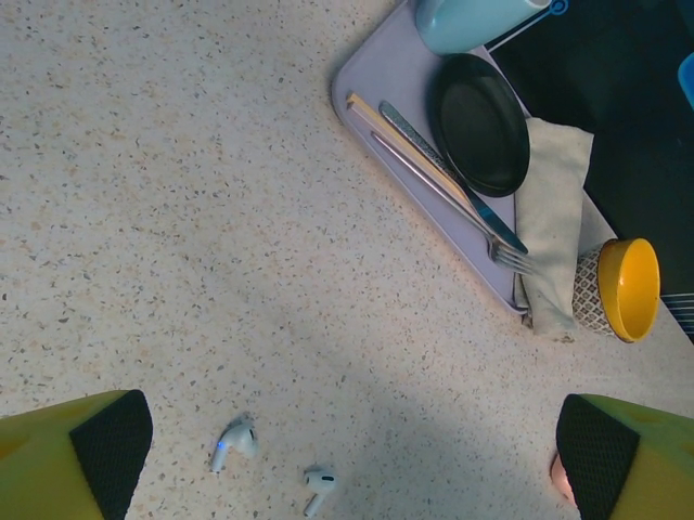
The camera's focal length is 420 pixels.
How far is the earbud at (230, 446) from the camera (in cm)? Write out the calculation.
Physical span ≈ 2.6 cm
Opposite edges: (214, 453), (255, 436)
Span in pixels = √((255 − 214)² + (453 − 436)²) = 44 px
Distance = focal length × physical span / span in pixels = 420 × 2.6 / 44 = 24.8 cm
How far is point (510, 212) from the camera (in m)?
0.461
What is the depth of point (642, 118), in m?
0.473
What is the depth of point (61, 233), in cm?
23.1
